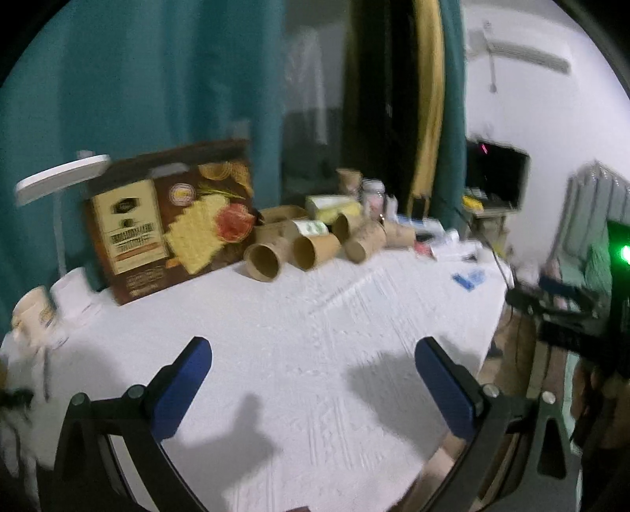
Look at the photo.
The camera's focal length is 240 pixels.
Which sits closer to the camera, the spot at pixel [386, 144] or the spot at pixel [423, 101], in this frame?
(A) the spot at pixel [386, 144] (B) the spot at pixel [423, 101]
B
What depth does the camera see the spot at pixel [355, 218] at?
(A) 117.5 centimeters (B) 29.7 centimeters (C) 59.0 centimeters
C
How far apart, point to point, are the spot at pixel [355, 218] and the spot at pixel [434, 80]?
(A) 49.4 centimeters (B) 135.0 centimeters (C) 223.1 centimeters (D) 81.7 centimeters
D
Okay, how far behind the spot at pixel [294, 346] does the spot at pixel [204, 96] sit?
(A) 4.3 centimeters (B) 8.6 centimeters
B
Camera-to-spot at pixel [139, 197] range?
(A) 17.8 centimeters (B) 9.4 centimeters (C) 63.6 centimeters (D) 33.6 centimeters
D
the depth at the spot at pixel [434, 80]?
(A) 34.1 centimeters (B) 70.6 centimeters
B
